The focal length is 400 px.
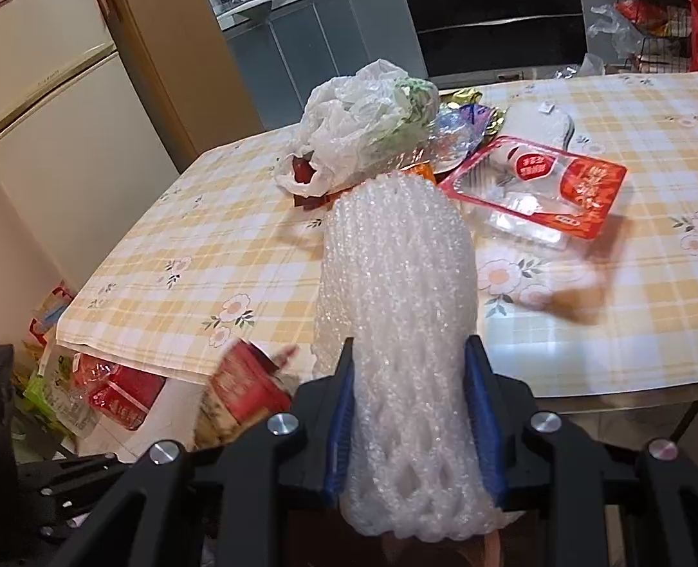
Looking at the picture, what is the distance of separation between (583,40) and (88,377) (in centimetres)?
244.7

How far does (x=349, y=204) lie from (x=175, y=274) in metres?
0.439

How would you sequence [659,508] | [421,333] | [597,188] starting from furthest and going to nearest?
[597,188] > [421,333] > [659,508]

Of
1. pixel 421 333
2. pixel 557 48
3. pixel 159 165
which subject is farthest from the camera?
pixel 557 48

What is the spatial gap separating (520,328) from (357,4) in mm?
2164

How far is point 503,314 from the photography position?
0.917 ft

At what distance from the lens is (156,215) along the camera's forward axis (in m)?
0.732

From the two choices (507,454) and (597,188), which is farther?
(597,188)

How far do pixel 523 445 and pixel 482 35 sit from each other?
2.154m

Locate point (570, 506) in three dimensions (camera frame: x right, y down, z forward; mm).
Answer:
(35, 38, 51)

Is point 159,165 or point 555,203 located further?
point 159,165

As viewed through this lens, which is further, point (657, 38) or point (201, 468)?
point (657, 38)

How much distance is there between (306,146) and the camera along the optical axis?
45.7cm

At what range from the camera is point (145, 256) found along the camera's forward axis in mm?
602

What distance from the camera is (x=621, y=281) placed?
0.251 m

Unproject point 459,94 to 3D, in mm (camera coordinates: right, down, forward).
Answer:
(154, -276, 513)

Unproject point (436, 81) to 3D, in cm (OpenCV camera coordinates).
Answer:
(46.2, -113.2, 197.2)

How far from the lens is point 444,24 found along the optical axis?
1.698 m

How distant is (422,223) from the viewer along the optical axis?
0.447 feet

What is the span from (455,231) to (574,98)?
1.714 ft

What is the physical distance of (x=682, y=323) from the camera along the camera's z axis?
0.667 ft

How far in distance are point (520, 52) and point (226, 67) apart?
1.472m

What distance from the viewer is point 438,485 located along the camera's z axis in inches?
3.32
